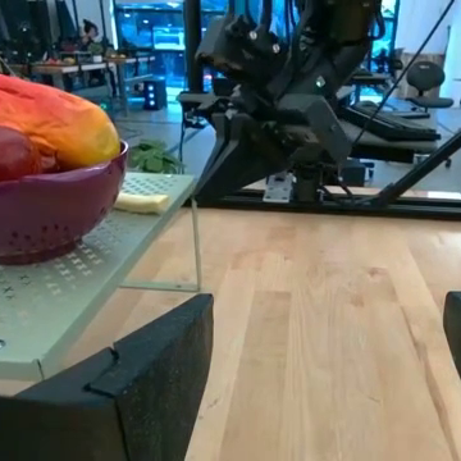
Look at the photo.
Q1. Relative to the gripper, is the colander bowl located at 17,219 on the left? Write 1 for yes and 0 for no.
A1. 1

